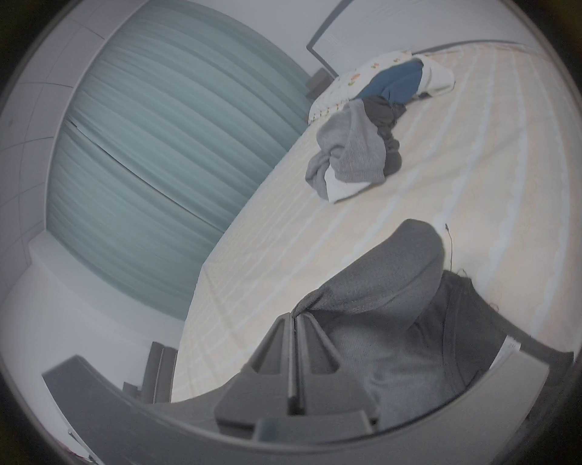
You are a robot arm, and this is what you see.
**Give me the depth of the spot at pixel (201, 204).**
Relative to the camera, the spot at pixel (201, 204) sits at a depth of 131.3 cm.

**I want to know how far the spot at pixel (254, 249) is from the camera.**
Seen from the camera, the spot at pixel (254, 249) lies at a depth of 52.8 cm.

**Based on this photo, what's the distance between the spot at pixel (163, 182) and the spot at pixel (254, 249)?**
The spot at pixel (254, 249) lies at a distance from the spot at pixel (163, 182) of about 125.6 cm.

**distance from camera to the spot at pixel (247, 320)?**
The camera depth at the spot at pixel (247, 320) is 33.7 cm.

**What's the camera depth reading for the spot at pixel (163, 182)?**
The spot at pixel (163, 182) has a depth from the camera of 111.0 cm.

